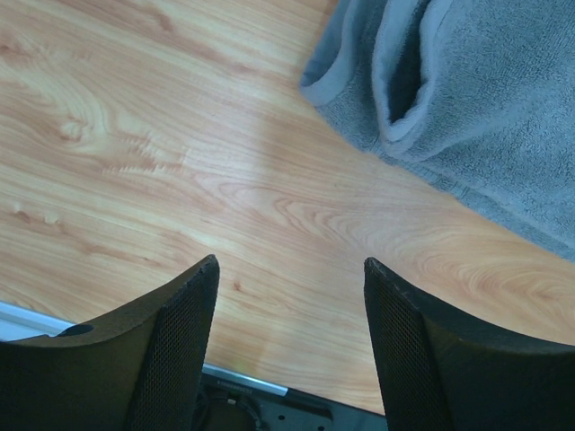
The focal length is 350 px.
Compared with the fingertips, the grey towel at (455,90) sits off to the side by 4.1 inches right.
The forward distance from the fingertips along the gripper's pointing direction to the grey towel at (455,90) is 5.0 inches.
